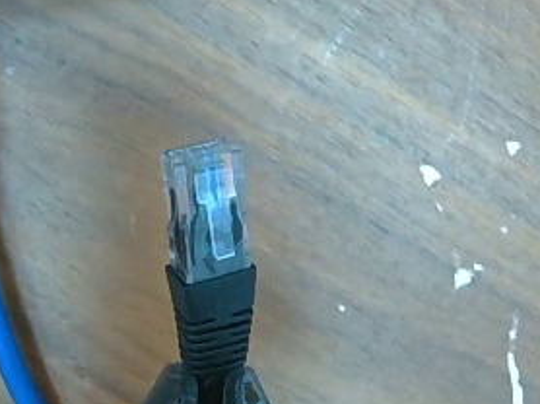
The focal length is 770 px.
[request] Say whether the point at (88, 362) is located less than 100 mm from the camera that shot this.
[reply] No.
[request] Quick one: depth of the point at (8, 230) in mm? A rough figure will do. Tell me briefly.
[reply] Roughly 168 mm from the viewpoint.
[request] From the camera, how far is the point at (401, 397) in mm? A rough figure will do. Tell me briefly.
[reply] The depth is 185 mm.
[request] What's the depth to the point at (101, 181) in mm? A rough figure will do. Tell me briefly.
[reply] It's about 169 mm away.
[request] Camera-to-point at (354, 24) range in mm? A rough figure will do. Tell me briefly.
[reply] Close to 171 mm.
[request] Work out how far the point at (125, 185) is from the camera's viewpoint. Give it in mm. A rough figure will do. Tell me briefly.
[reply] 170 mm from the camera.
